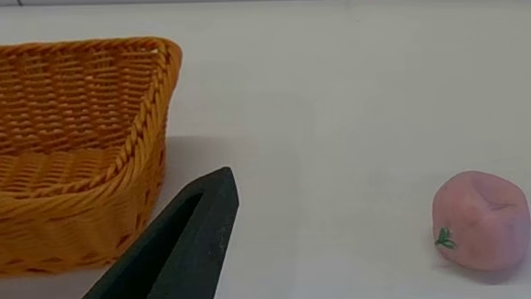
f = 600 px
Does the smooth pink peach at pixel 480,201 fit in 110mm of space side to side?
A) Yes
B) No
A)

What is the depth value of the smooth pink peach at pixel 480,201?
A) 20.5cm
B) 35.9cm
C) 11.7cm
B)

